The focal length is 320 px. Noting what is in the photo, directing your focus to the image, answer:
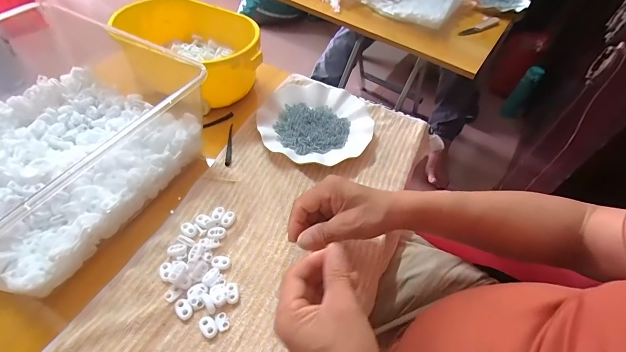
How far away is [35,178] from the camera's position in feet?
1.184

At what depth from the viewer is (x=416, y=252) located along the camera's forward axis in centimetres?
45.2

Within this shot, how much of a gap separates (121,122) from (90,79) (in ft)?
0.365

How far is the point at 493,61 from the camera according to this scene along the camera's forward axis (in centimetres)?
143.8

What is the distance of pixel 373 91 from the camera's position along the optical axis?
4.854 ft

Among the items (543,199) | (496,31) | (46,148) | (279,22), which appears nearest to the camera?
(543,199)

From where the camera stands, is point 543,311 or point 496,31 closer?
point 543,311

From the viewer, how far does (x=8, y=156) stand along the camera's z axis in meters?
0.381

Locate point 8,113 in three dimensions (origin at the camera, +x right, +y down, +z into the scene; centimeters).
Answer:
(-40.0, -8.3, 42.2)

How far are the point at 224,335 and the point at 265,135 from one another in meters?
0.275

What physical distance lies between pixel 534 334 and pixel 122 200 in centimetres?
41.4

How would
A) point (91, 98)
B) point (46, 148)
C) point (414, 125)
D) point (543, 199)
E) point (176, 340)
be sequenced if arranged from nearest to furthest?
1. point (176, 340)
2. point (543, 199)
3. point (46, 148)
4. point (91, 98)
5. point (414, 125)

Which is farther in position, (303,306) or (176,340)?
(176,340)

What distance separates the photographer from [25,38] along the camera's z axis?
1386mm

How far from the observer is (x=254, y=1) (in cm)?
164.5

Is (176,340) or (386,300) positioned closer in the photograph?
(176,340)

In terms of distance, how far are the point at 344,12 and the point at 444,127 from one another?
1.953 feet

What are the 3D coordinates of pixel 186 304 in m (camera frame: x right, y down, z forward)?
(-0.135, 0.137, 0.342)

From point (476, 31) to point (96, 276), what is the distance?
3.198ft

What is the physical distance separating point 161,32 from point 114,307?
51.0 centimetres

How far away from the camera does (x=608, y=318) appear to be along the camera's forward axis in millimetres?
227

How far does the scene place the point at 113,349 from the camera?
0.319m

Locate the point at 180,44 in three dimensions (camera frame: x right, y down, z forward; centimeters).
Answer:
(-24.3, -24.1, 58.7)
